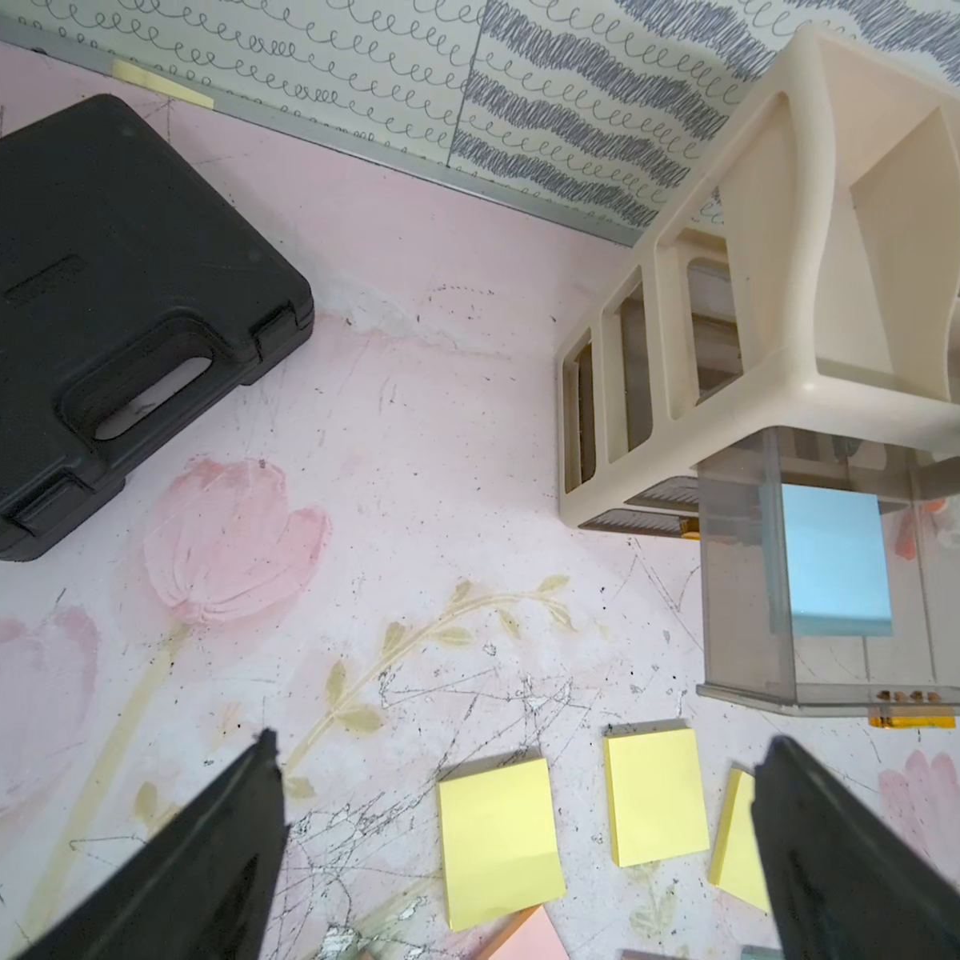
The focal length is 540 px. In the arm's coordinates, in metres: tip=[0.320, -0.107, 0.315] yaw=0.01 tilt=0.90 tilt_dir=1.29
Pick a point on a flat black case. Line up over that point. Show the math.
Flat black case: at (12, 314)
Where the gripper would land: (371, 717)
Offset right in the picture: about -0.219 m
Offset up in the picture: about 0.198 m
Picture right, in the arm's axes = (cos(yaw), sin(yaw)) = (cos(0.01), sin(0.01)) = (1.000, 0.010)
Picture up, in the arm's axes = (-sin(yaw), cos(yaw)) = (-0.010, 1.000)
Move = offset right * picture right + offset up * picture up = -0.219 * (1.000, 0.010) + 0.198 * (-0.010, 1.000) = (-0.221, 0.196) m
Target = tip + move = (0.320, -0.107) + (-0.221, 0.196) = (0.099, 0.089) m
Length of the move = sqrt((-0.221)^2 + 0.196^2) = 0.295 m
Already lined up (within 0.02 m)? 0.295 >= 0.02, so no
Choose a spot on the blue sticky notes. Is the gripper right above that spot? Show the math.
Blue sticky notes: at (835, 565)
Where the gripper would land: (371, 717)
Offset right in the picture: about 0.227 m
Offset up in the picture: about 0.074 m
Picture right, in the arm's axes = (cos(yaw), sin(yaw)) = (cos(0.01), sin(0.01)) = (1.000, 0.010)
Picture up, in the arm's axes = (-sin(yaw), cos(yaw)) = (-0.010, 1.000)
Move = offset right * picture right + offset up * picture up = 0.227 * (1.000, 0.010) + 0.074 * (-0.010, 1.000) = (0.226, 0.076) m
Target = tip + move = (0.320, -0.107) + (0.226, 0.076) = (0.546, -0.031) m
Length of the move = sqrt(0.226^2 + 0.076^2) = 0.238 m
Lined up (within 0.02 m)? 0.238 >= 0.02, so no
